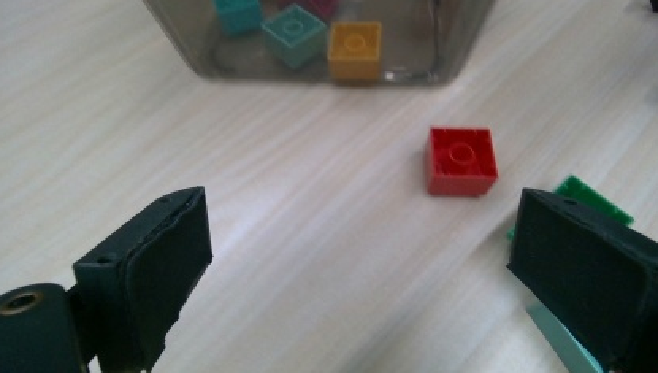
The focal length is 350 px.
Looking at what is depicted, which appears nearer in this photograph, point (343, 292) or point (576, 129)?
point (343, 292)

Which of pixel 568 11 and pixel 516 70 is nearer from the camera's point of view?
pixel 516 70

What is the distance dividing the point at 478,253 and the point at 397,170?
6.3 centimetres

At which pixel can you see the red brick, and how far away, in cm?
(462, 161), 18.8 cm

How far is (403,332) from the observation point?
0.161m

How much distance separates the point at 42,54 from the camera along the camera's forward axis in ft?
0.917

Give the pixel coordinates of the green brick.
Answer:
(593, 200)

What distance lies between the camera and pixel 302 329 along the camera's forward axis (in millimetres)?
165

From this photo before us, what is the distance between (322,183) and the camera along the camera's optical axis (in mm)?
203

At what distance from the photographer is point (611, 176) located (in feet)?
0.632

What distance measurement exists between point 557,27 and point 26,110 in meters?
0.397

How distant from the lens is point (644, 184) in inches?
7.43

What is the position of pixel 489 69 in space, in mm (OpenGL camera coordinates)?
(112, 82, -239)

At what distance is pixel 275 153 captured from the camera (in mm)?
216

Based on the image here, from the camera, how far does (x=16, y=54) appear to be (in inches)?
11.10

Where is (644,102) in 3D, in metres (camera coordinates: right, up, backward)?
(0.200, 0.053, -0.216)

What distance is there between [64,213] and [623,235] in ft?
0.844

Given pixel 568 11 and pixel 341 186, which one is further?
pixel 568 11
